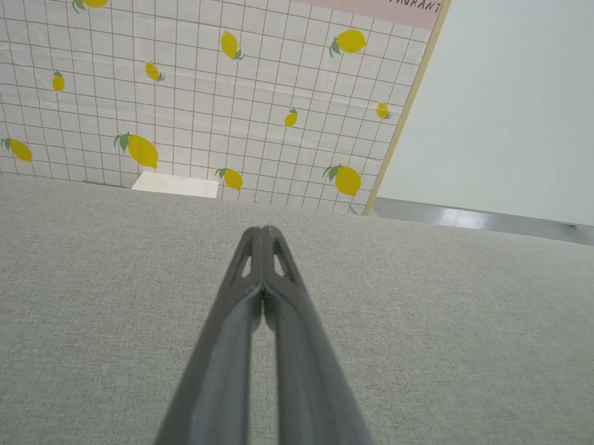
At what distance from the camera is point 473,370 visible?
25.5 centimetres

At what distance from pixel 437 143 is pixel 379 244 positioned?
0.891m

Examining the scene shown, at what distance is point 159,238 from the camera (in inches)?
11.83

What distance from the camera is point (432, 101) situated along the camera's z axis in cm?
105.6

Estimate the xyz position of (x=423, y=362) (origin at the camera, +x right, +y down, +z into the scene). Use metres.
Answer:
(0.093, 0.104, 0.250)

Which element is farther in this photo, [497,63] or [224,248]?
[497,63]

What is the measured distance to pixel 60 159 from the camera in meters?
0.808

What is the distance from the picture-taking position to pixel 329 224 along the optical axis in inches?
15.87

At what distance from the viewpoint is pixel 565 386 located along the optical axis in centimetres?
26.5

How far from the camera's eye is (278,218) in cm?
38.7

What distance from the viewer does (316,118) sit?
0.851 m

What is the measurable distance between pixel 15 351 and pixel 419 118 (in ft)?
3.775

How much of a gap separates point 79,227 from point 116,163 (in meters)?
0.650

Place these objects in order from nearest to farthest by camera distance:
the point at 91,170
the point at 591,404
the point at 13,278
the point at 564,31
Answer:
the point at 13,278 < the point at 591,404 < the point at 91,170 < the point at 564,31

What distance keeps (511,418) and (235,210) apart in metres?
0.307

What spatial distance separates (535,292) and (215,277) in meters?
0.341

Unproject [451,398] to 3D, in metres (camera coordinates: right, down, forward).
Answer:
(0.104, 0.120, 0.230)

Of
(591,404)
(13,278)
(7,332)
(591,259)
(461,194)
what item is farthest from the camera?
(461,194)

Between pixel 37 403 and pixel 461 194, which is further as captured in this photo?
pixel 461 194

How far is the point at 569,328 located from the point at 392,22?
2.337ft

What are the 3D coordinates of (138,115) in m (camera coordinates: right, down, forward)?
(-0.419, -0.285, 0.775)

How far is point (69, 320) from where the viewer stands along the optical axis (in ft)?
0.662

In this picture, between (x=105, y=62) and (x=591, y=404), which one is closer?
(x=591, y=404)
